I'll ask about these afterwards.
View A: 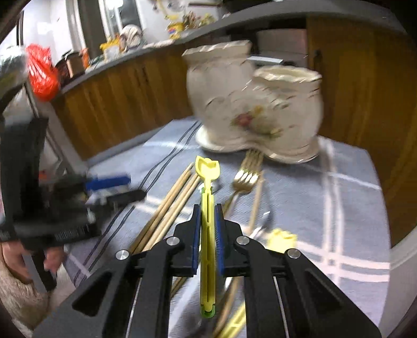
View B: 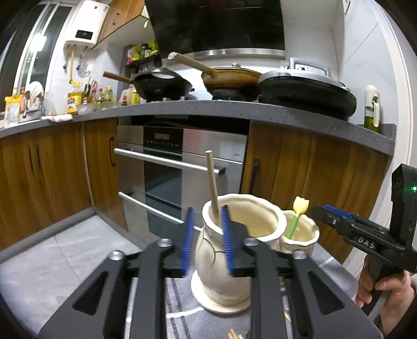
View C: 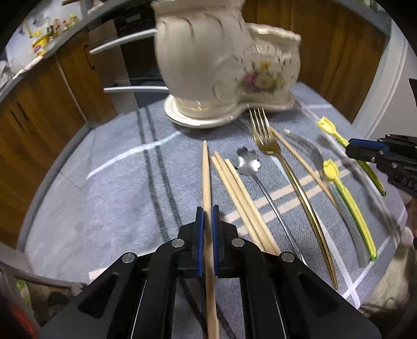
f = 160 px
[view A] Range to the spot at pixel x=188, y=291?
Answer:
It's about 11.2cm away.
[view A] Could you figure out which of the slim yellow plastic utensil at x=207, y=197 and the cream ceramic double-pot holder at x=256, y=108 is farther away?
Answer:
My answer is the cream ceramic double-pot holder.
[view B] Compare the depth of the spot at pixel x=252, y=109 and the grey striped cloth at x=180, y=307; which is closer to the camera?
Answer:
It looks like the grey striped cloth at x=180, y=307 is nearer.
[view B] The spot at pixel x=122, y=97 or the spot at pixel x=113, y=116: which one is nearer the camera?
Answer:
The nearer one is the spot at pixel x=113, y=116.
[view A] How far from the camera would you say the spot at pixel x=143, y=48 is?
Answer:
Somewhere near 87.3cm.
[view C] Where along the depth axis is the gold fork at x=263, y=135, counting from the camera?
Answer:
Looks like 17.6cm.
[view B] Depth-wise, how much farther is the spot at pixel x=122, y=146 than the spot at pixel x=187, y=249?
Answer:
Depth difference is 56.5cm.
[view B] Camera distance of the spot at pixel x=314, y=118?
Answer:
I'd say 29.8cm.
